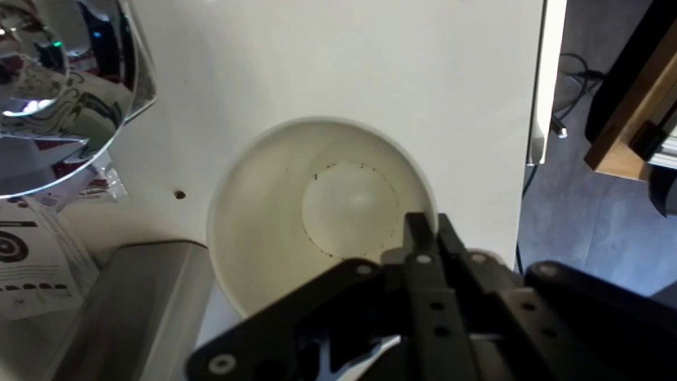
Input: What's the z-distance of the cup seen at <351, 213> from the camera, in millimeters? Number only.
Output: 211
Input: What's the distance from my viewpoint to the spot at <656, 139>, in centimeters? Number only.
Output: 47.3
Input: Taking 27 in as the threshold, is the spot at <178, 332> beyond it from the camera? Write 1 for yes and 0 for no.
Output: 0
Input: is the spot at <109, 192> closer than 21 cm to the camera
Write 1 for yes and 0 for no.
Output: 0
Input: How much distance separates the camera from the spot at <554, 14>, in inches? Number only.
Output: 13.0
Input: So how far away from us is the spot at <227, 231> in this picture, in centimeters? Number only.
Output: 17.9
